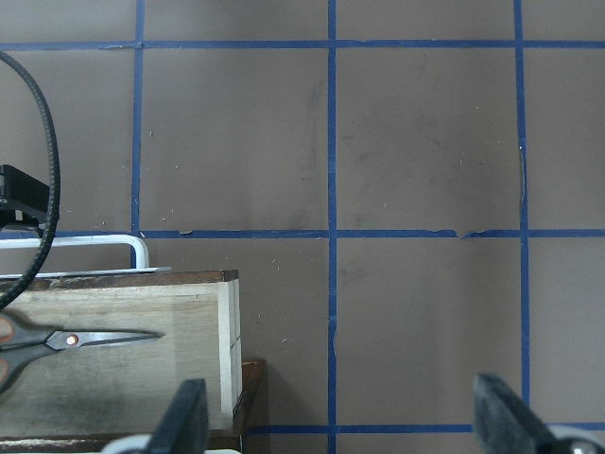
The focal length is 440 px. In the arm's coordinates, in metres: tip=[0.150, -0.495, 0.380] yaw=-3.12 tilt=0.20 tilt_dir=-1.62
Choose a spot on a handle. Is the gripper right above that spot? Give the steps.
Handle: at (13, 358)
Spot straight below the gripper: (313, 305)
Offset right in the image ≈ -0.245 m
Offset up in the image ≈ -0.024 m
Image right, in the arm's axes = (cos(yaw), sin(yaw)) = (cos(-3.12), sin(-3.12)) = (-1.000, -0.022)
Image up, in the arm's axes = (-sin(yaw), cos(yaw)) = (0.022, -1.000)
Move = offset right × image right + offset up × image up = -0.245 × (-1.000, -0.022) + (-0.024) × (0.022, -1.000) = (0.244, 0.029) m
Goal = tip + move = (0.150, -0.495) + (0.244, 0.029) = (0.394, -0.466) m
Distance to move = √(0.244² + 0.029²) = 0.246 m
Lined up (within 0.02 m)? 0.246 ≥ 0.02, so no
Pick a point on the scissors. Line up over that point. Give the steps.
Scissors: at (25, 340)
Spot straight below the gripper: (313, 305)
Offset right in the image ≈ -0.237 m
Offset up in the image ≈ -0.010 m
Image right, in the arm's axes = (cos(yaw), sin(yaw)) = (cos(-3.12), sin(-3.12)) = (-1.000, -0.022)
Image up, in the arm's axes = (-sin(yaw), cos(yaw)) = (0.022, -1.000)
Move = offset right × image right + offset up × image up = -0.237 × (-1.000, -0.022) + (-0.010) × (0.022, -1.000) = (0.237, 0.015) m
Goal = tip + move = (0.150, -0.495) + (0.237, 0.015) = (0.387, -0.480) m
Distance to move = √(0.237² + 0.015²) = 0.237 m
Lined up already (within 0.02 m)? 0.237 ≥ 0.02, so no
